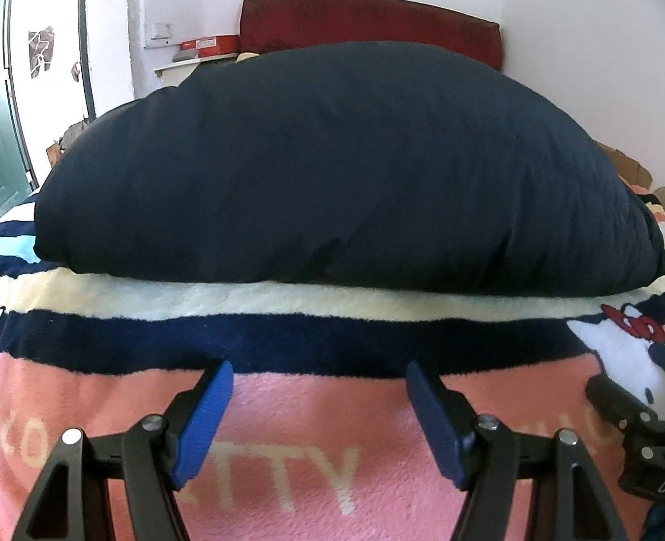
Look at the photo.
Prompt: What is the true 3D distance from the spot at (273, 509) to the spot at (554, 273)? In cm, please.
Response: 19.0 centimeters

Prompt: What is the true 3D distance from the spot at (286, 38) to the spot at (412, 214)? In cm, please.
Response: 162.5 centimeters

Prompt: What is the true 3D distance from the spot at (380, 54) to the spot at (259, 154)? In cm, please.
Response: 9.0 centimeters

